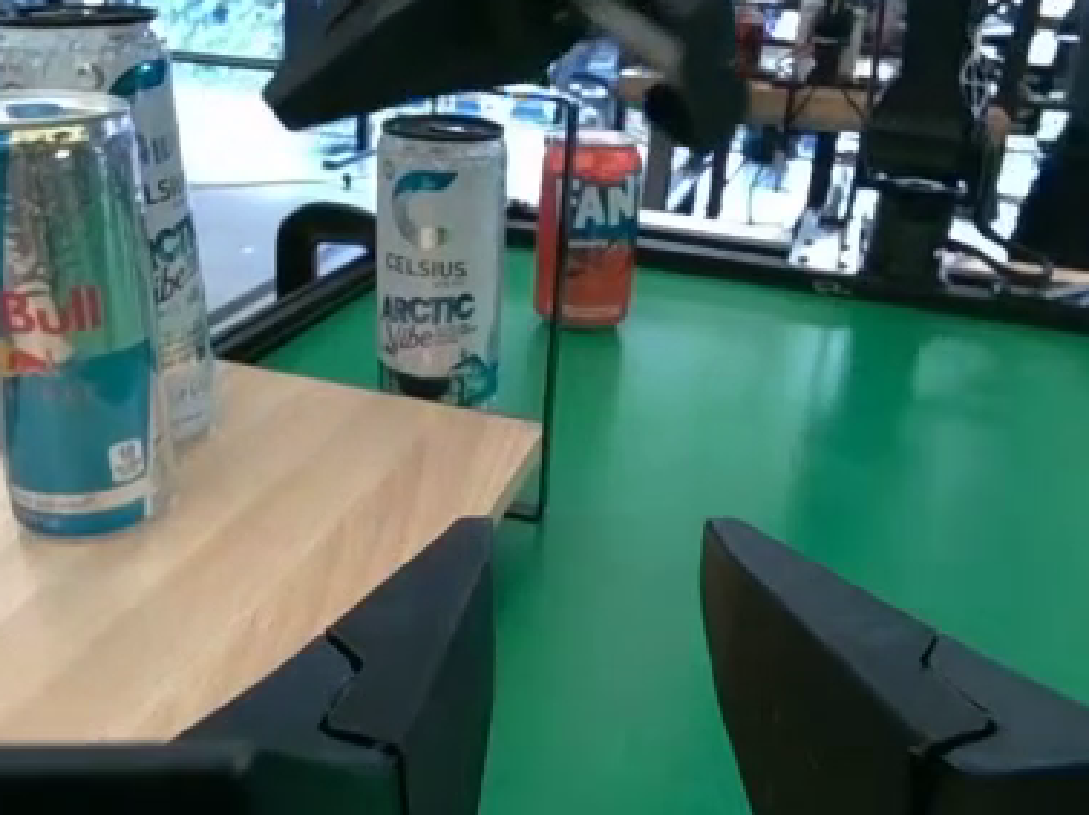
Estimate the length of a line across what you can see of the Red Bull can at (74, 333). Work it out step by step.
Physical span ≈ 14.2 cm
Endpoints: (25, 91), (115, 528)
Span in the image = √((115 − 25)² + (528 − 91)²) = 446 px
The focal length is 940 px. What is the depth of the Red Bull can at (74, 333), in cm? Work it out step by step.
Distance = focal length × physical span ÷ span in the image = 940 × 14.2 ÷ 446 = 29.9 cm
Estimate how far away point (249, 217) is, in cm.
374.3
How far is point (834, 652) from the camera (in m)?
0.072
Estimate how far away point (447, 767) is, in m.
0.073
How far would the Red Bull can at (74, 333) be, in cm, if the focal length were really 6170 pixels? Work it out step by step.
Distance = focal length × physical span ÷ span in the image = 6170 × 14.2 ÷ 446 = 196.4 cm
